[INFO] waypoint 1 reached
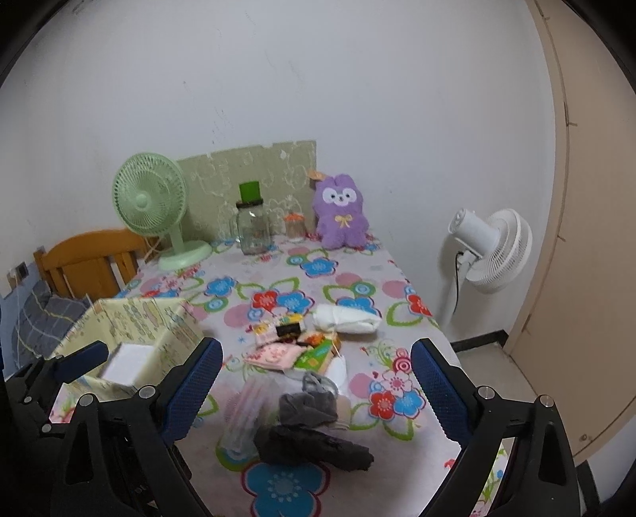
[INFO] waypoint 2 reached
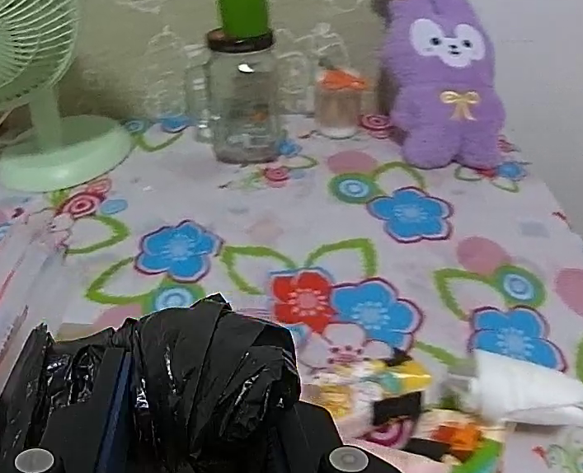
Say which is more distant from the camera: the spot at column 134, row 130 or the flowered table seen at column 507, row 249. spot at column 134, row 130
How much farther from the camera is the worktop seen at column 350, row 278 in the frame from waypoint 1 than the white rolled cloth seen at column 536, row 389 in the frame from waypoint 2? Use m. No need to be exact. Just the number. 0.25
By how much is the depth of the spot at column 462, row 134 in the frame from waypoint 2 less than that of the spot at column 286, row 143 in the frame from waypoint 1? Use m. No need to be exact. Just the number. 0.10
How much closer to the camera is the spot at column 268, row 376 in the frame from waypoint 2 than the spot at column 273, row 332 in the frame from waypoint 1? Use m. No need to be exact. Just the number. 0.23
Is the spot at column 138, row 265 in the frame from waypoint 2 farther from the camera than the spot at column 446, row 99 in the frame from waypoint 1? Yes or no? no
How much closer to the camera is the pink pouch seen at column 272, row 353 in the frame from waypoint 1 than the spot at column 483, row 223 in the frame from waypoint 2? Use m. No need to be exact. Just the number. 0.17
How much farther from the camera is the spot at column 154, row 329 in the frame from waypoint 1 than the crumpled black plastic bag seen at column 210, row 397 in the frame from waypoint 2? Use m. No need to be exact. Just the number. 0.21
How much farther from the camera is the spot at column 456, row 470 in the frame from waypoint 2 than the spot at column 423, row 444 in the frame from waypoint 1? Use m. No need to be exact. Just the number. 0.05
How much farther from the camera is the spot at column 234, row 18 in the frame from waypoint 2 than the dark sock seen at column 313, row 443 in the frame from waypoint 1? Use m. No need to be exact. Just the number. 0.29
